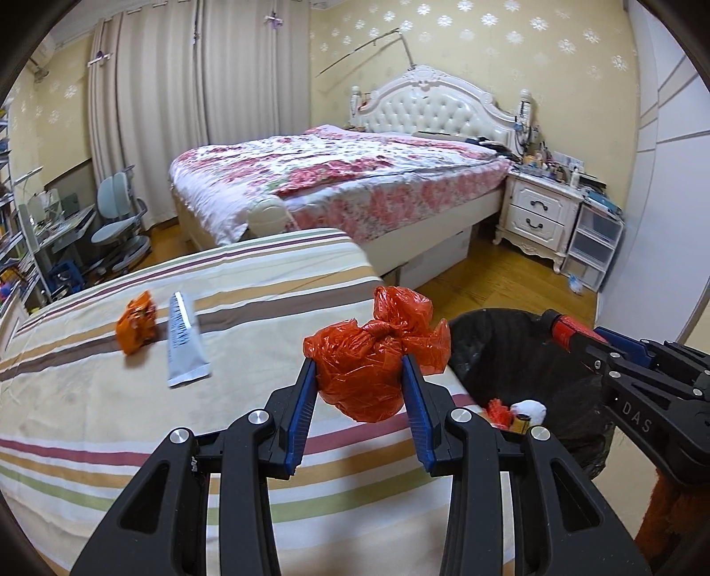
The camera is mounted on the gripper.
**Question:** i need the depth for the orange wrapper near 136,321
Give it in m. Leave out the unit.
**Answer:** 0.197

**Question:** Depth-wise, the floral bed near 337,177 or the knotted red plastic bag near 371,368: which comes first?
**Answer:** knotted red plastic bag

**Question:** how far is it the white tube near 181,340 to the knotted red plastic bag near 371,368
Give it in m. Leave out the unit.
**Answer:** 0.185

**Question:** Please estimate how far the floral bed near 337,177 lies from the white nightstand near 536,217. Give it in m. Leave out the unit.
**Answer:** 1.431

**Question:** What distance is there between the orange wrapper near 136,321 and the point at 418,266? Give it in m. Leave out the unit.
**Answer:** 1.197

